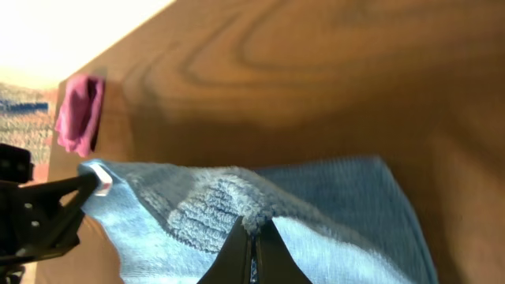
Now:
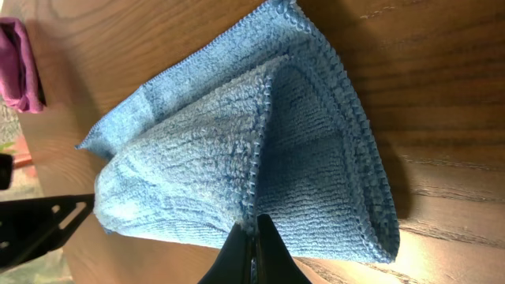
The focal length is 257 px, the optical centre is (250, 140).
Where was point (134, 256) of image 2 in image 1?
out of view
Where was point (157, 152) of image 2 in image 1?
hidden
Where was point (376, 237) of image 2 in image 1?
out of view
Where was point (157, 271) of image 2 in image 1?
out of view
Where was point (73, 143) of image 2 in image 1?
hidden
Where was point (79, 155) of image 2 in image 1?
hidden
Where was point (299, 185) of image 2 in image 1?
out of view
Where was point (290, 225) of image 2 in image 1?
out of view
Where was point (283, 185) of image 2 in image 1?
out of view
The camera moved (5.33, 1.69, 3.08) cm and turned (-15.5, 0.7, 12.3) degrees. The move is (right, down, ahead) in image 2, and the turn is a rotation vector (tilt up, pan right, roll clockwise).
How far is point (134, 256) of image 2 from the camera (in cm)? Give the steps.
In image 1: out of view, so can't triangulate
Depth by eye: about 34.4 cm
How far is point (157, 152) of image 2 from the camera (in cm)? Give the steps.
In image 1: hidden, so can't triangulate
Depth by eye: about 15.6 cm
